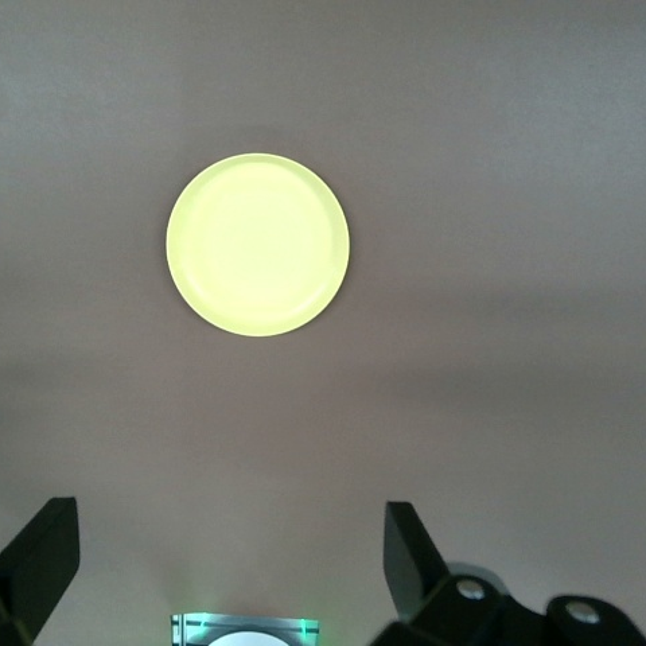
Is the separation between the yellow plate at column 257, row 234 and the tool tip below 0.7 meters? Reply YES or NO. YES
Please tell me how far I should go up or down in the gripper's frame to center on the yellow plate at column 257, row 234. up: 0.108 meters
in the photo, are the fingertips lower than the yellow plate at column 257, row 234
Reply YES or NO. YES
